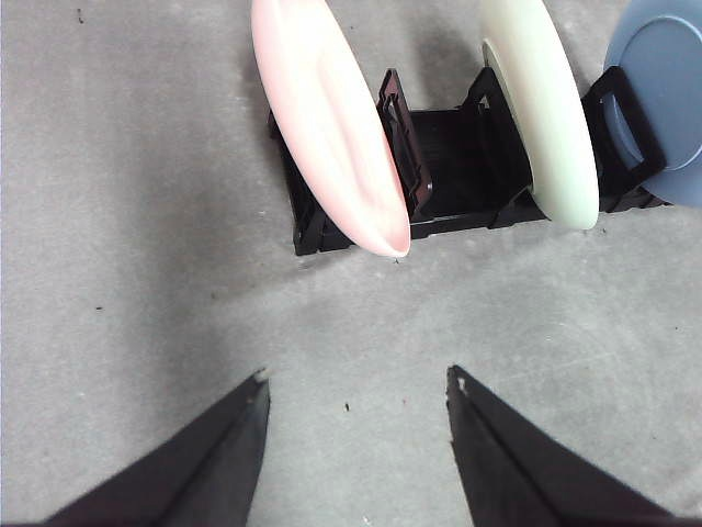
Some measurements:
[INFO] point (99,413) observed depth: 0.312 metres
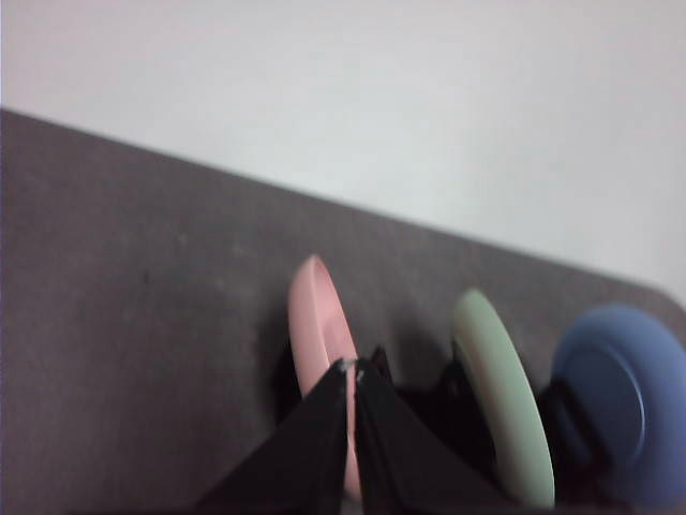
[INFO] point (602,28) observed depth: 0.688 metres
